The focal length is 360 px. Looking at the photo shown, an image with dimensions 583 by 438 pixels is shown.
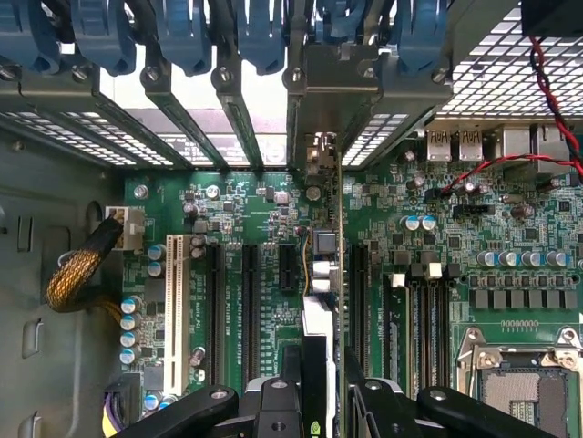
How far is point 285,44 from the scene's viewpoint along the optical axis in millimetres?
98

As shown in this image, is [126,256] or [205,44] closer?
[205,44]

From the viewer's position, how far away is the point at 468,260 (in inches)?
8.23

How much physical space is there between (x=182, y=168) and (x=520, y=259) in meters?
0.203

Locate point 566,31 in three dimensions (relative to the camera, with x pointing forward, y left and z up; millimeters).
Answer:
(83, -64, 45)

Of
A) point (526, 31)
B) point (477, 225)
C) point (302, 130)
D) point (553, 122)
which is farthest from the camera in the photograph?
point (477, 225)

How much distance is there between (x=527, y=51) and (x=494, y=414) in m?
0.110

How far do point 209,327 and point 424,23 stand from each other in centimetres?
17.9

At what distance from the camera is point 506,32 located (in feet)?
0.348

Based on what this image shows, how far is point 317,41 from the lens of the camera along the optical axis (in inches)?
3.96

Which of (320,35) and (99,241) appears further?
(99,241)

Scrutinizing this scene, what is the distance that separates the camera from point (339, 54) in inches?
3.92

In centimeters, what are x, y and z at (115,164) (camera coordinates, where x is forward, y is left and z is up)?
(19.2, 9.5, 3.2)

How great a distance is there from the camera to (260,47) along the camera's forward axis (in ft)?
0.301

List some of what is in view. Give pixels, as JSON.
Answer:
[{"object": "gpu", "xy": [322, 301]}]

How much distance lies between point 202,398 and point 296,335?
11.9cm

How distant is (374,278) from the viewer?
208 millimetres

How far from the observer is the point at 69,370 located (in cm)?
16.8
